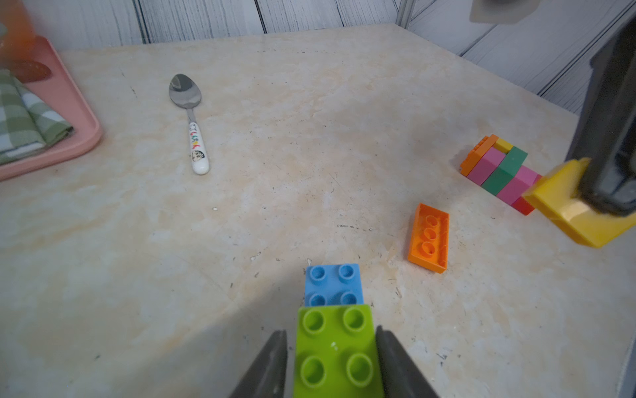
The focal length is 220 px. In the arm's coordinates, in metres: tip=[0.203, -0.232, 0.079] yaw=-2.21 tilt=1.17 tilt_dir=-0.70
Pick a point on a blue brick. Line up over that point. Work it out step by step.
Blue brick: pixel (332, 282)
Spot straight below the gripper: (326, 337)
Error right in the image ≈ 0.004 m
Error up in the image ≈ 0.024 m
Image right, in the arm's axes = (cos(yaw), sin(yaw)) = (cos(-2.21), sin(-2.21)) = (-0.597, -0.803)
Image up, in the arm's axes = (-sin(yaw), cos(yaw)) = (0.803, -0.597)
Move = error right · image right + error up · image up = 0.004 · (-0.597, -0.803) + 0.024 · (0.803, -0.597) = (0.017, -0.018) m
New position = tip + move = (0.203, -0.232) + (0.017, -0.018) = (0.220, -0.250) m
Distance to move = √(0.017² + (-0.018)²) = 0.025 m
Already lined up (within 0.02 m)? 0.025 ≥ 0.02, so no
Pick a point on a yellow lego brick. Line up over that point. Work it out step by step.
Yellow lego brick: pixel (555, 187)
Spot straight below the gripper: (326, 337)
Error right in the image ≈ 0.093 m
Error up in the image ≈ 0.047 m
Image right, in the arm's axes = (cos(yaw), sin(yaw)) = (cos(-2.21), sin(-2.21)) = (-0.597, -0.803)
Image up, in the arm's axes = (-sin(yaw), cos(yaw)) = (0.803, -0.597)
Move = error right · image right + error up · image up = 0.093 · (-0.597, -0.803) + 0.047 · (0.803, -0.597) = (-0.018, -0.103) m
New position = tip + move = (0.203, -0.232) + (-0.018, -0.103) = (0.185, -0.335) m
Distance to move = √((-0.018)² + (-0.103)²) = 0.105 m
Already lined up (within 0.02 m)? 0.105 ≥ 0.02, so no
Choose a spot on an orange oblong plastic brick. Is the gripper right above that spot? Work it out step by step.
Orange oblong plastic brick: pixel (429, 234)
Spot straight below the gripper: (326, 337)
Error right in the image ≈ 0.110 m
Error up in the image ≈ 0.099 m
Image right, in the arm's axes = (cos(yaw), sin(yaw)) = (cos(-2.21), sin(-2.21)) = (-0.597, -0.803)
Image up, in the arm's axes = (-sin(yaw), cos(yaw)) = (0.803, -0.597)
Move = error right · image right + error up · image up = 0.110 · (-0.597, -0.803) + 0.099 · (0.803, -0.597) = (0.014, -0.147) m
New position = tip + move = (0.203, -0.232) + (0.014, -0.147) = (0.217, -0.379) m
Distance to move = √(0.014² + (-0.147)²) = 0.148 m
Lined up (within 0.02 m)? 0.148 ≥ 0.02, so no
